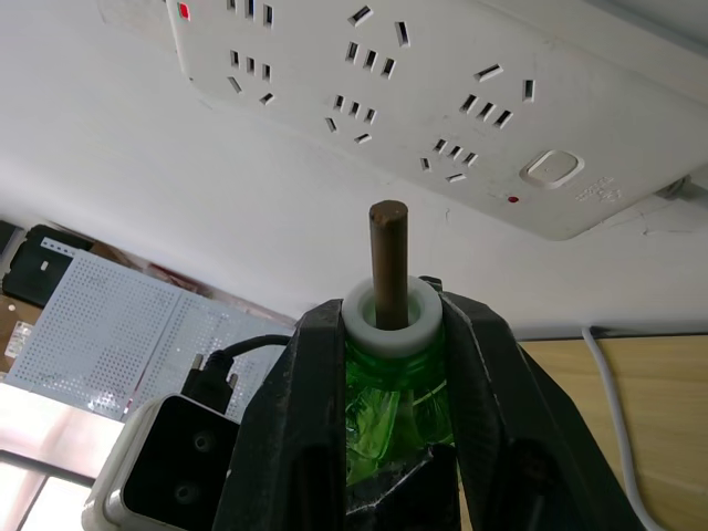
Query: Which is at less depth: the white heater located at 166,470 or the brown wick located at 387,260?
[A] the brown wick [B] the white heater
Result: A
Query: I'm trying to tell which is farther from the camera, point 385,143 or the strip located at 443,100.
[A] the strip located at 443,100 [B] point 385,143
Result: B
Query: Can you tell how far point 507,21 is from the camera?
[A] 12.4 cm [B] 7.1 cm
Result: A
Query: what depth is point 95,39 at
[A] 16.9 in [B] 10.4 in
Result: B
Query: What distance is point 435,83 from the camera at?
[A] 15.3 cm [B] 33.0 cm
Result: A
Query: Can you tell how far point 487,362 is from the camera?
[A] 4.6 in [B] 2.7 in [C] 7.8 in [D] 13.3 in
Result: B
